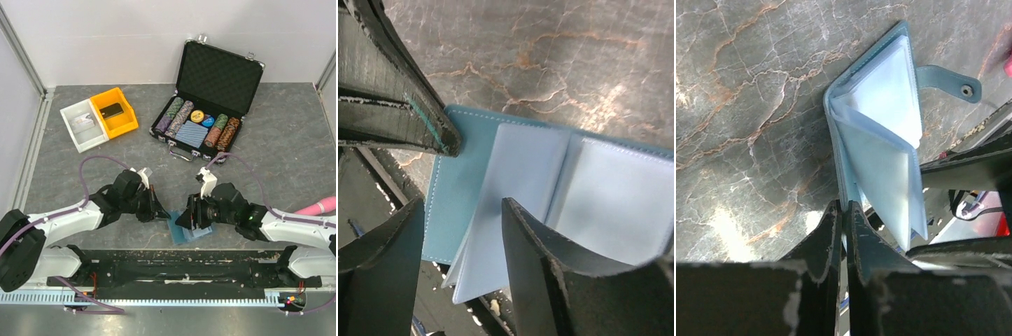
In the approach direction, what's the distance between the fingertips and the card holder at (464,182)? approx. 0.9 inches
